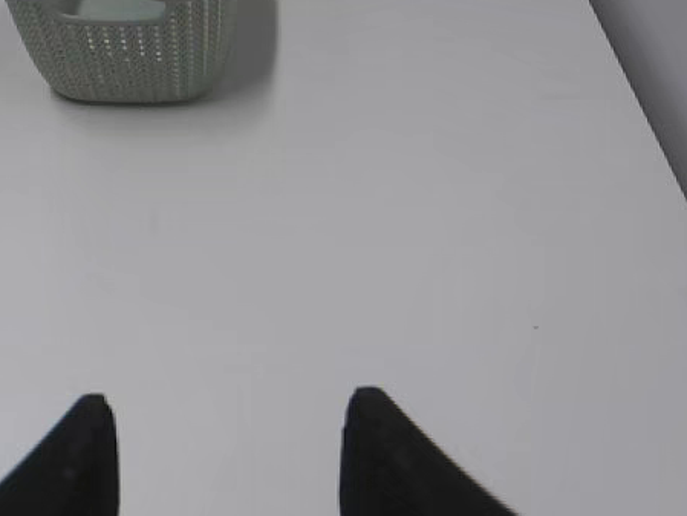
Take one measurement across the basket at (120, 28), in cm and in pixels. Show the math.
Physical size ≈ 13.4 cm
Opposite edges: (17, 27), (231, 27)
Apparent size = 231 - 17 = 214 px
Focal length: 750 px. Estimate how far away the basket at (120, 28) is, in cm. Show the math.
Depth = focal length × physical size / apparent size = 750 × 13.4 / 214 = 47.0 cm
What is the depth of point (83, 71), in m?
0.487
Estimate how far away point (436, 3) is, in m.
0.575
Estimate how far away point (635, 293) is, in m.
0.399
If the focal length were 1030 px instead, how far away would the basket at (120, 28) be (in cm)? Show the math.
Depth = focal length × physical size / apparent size = 1030 × 13.4 / 214 = 64.5 cm
